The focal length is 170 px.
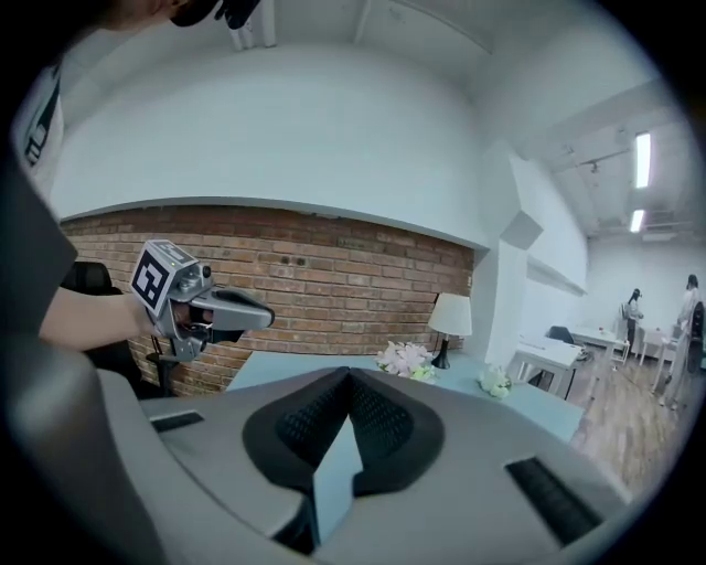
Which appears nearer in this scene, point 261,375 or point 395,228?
point 261,375

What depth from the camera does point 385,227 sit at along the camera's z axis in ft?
2.66

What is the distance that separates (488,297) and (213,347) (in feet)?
4.91

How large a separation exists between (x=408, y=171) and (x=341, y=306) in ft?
2.36

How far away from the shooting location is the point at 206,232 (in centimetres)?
61.2

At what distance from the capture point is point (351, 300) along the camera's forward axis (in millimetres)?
785

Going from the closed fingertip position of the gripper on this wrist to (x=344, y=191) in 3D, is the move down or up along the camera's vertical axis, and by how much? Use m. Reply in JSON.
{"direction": "up", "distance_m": 0.414}

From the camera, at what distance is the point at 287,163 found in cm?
56.6

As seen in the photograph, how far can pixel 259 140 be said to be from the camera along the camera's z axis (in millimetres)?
529

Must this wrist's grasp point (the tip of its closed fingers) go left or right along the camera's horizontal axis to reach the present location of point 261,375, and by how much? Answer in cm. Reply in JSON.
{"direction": "left", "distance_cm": 32.3}

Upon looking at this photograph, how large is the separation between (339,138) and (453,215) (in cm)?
67.2

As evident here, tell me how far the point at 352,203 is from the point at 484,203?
850mm

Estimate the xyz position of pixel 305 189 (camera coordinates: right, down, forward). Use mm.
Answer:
(-188, -357, 588)

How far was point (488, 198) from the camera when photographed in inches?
31.62

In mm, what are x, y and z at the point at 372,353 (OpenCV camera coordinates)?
(99, 377, 813)

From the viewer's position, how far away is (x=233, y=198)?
53.6 cm

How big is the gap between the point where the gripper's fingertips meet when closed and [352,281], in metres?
0.68

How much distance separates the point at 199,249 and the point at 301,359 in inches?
27.70

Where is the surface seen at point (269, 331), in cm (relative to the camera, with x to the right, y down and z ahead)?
(-38.1, 23.3, 69.5)

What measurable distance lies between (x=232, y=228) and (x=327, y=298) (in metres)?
0.55

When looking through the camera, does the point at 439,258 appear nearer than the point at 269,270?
No

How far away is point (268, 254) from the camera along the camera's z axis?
0.69 m

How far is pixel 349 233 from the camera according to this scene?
77.2 cm

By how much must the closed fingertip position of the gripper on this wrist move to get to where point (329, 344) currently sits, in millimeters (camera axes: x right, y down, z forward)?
(-107, 255, 655)

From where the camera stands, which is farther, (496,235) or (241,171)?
(496,235)
